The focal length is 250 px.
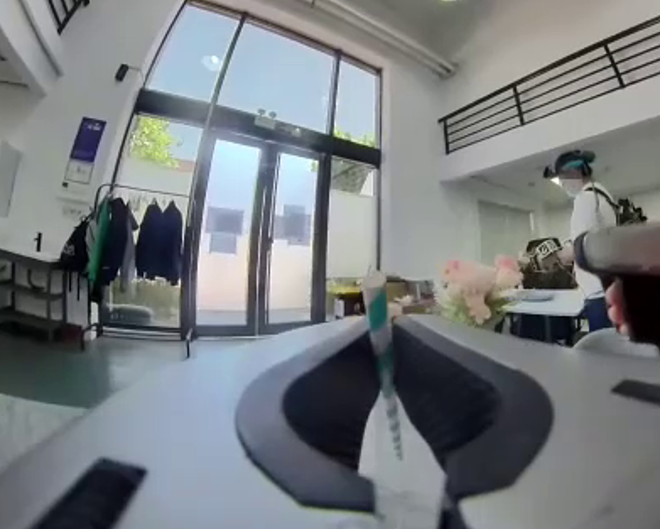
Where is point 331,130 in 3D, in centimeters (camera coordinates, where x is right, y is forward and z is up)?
(-1.4, 355.3, 202.8)

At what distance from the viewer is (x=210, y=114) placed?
2796mm

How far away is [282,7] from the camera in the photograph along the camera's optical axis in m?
2.633

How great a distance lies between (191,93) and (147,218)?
1.699 meters

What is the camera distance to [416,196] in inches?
158.60

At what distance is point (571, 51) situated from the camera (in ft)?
5.956

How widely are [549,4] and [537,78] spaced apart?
1.444 m

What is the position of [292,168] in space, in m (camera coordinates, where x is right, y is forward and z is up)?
(-0.545, 3.385, 1.317)

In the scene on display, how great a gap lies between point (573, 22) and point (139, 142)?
6.315 meters

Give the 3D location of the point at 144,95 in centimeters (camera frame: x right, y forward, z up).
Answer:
(-238.0, 237.7, 188.4)

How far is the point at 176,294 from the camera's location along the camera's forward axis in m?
2.878

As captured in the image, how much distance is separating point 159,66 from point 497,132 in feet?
17.056

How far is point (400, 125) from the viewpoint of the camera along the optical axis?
379.6cm

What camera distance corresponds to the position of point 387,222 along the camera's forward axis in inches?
148.62

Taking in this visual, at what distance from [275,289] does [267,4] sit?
4.167 meters

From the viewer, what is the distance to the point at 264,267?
3305mm

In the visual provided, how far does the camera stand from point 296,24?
9.536 ft

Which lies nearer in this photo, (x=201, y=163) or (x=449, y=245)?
(x=201, y=163)

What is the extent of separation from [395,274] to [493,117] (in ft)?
10.387

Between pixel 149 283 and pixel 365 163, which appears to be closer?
pixel 149 283
